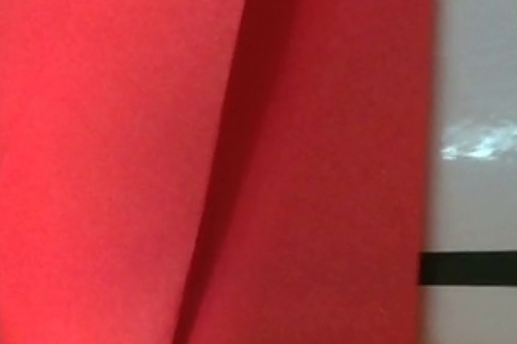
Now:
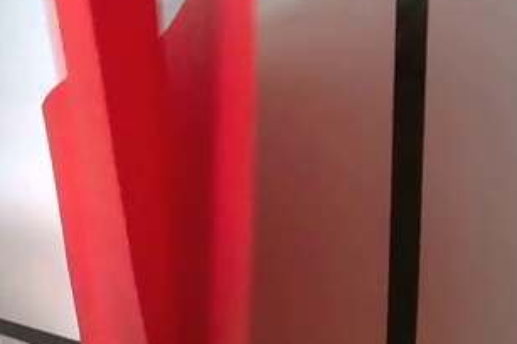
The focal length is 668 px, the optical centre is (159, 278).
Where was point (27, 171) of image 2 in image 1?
out of view
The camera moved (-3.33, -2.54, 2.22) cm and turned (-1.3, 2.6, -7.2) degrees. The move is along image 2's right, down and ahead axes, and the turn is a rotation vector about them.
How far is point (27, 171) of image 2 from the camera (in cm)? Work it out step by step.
In image 1: out of view, so can't triangulate
Depth by eye ~ 13.6 cm
